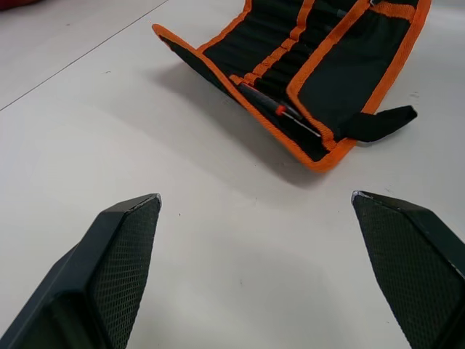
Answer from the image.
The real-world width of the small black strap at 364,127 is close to 1.8 centimetres.
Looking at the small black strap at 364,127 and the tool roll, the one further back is the tool roll.
